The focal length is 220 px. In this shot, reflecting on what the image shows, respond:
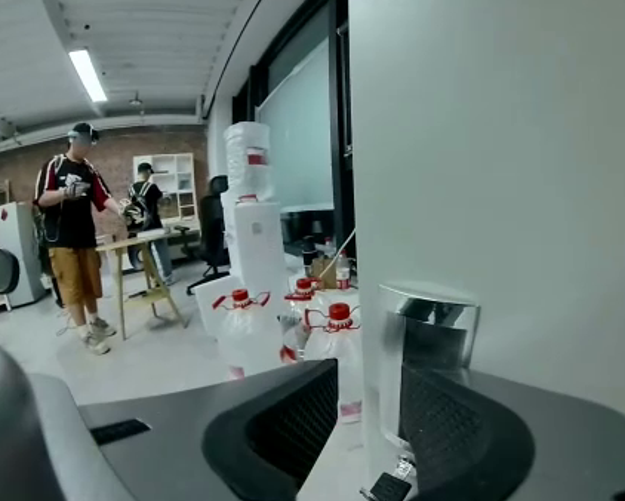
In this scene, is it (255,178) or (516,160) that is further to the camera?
(255,178)

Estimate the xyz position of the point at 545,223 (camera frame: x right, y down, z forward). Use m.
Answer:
(0.107, -0.013, 0.069)

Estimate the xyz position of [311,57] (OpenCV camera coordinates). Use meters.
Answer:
(-0.086, -1.490, 1.449)

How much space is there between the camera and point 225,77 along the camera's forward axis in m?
2.63

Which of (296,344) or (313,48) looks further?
(313,48)

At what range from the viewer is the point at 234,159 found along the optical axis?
4.218 ft

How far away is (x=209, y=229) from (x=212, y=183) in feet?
1.37

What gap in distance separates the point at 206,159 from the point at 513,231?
4660 mm

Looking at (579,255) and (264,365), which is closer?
(579,255)

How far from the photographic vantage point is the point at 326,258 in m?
1.18

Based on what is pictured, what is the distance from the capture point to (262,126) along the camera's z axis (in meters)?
1.31

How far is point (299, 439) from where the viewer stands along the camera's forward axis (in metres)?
0.08

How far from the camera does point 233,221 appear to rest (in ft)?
4.17

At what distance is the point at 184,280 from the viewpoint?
9.363ft

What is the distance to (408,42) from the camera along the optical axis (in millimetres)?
93

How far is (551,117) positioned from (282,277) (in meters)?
1.40

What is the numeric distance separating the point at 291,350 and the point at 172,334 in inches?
47.67

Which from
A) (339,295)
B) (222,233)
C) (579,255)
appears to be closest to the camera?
(579,255)

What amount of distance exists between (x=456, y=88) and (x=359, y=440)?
34.82 inches

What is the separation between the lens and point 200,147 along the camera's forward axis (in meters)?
3.86

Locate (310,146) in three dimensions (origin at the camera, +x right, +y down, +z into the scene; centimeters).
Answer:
(-4.1, -79.9, 165.8)

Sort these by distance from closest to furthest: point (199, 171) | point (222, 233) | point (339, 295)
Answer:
point (339, 295) < point (222, 233) < point (199, 171)

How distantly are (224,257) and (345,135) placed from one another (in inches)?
65.08
